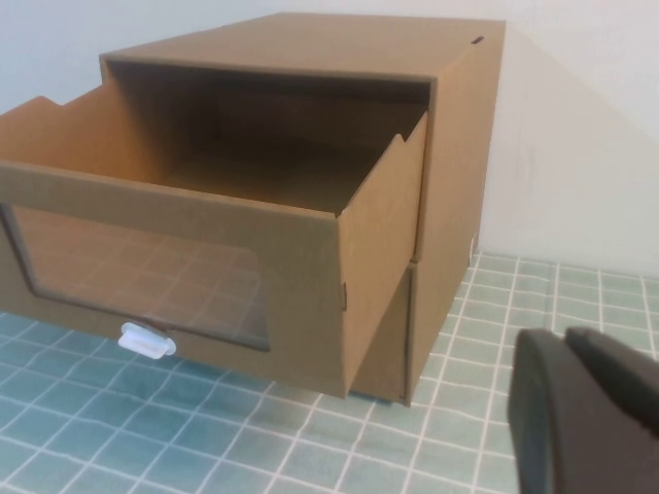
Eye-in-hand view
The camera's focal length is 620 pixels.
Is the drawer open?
Yes, it's pulled open.
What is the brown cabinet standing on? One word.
Tiles
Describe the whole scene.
A brown cardboard-like cabinet with its drawer pulled open stands on a pale green tiled surface with white grout lines. The drawer front has a clear panel and a small white handle, and the inside that can be seen looks empty. A plain pale wall is behind it, and a dark, blurry gripper shows at the lower right.
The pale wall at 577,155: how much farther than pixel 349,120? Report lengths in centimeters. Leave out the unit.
10.4
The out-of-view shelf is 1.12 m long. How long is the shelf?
1.12 m
